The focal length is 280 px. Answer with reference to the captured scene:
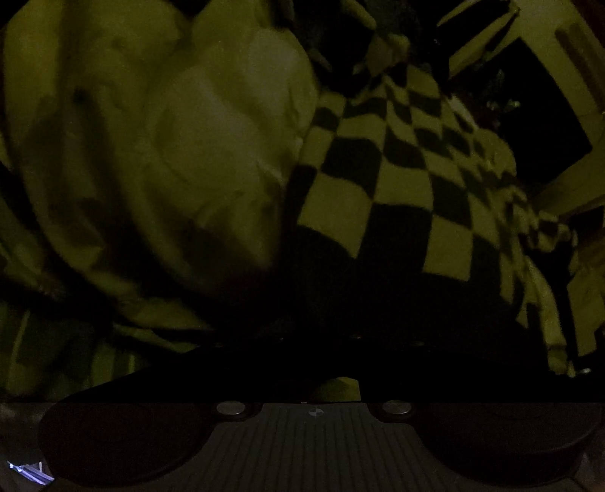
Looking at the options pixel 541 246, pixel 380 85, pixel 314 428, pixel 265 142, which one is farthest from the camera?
pixel 541 246

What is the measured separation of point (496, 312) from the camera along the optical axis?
223 mm

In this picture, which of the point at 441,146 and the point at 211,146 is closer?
the point at 211,146

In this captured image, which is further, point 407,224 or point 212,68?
point 407,224

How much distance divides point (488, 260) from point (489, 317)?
0.174 feet

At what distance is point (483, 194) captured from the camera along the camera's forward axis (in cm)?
28.0

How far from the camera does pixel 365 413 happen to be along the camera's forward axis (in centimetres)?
6.0

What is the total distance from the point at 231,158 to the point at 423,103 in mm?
289

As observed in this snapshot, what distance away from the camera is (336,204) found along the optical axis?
0.202 meters

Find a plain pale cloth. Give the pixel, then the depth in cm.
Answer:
(227, 133), 15.7 cm

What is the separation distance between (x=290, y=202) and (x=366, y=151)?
8.9 centimetres

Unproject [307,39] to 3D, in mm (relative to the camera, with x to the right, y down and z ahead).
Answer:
(-7, -223, 230)

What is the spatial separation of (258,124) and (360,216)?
100 millimetres

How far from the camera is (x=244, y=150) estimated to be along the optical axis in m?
0.169

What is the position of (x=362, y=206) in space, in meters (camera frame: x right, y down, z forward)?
(0.037, -0.039, 0.212)

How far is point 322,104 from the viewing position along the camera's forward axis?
252 millimetres

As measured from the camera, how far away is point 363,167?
8.83 inches

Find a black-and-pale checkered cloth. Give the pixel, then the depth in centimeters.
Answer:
(397,182), 23.0 centimeters

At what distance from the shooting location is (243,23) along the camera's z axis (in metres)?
0.156
